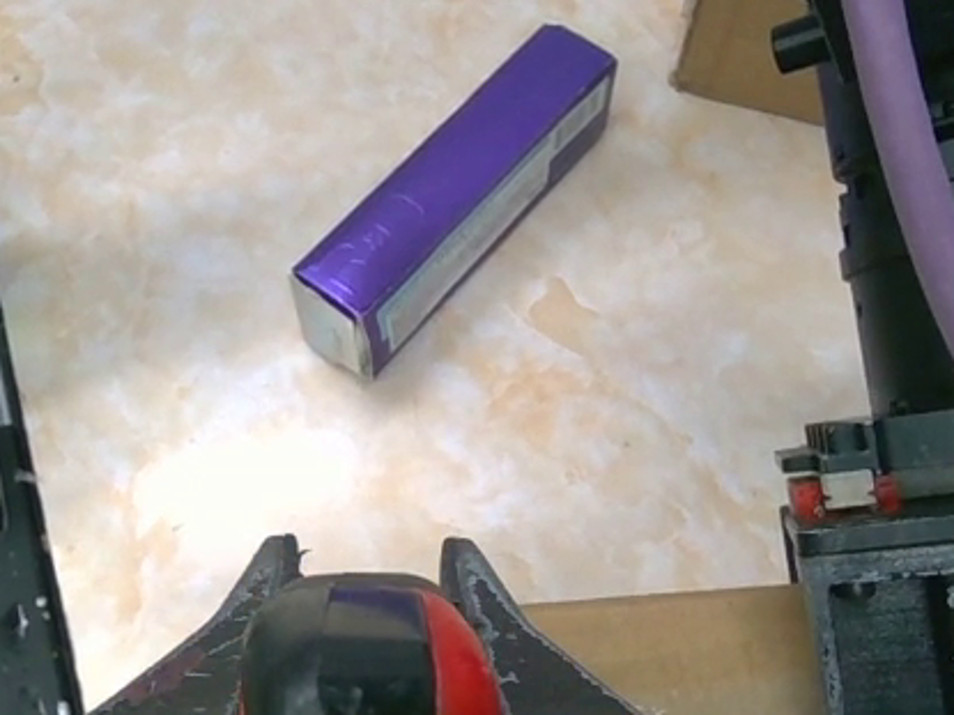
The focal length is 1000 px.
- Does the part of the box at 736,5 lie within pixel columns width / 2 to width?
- yes
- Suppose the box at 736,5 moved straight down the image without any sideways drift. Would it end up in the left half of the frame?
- no
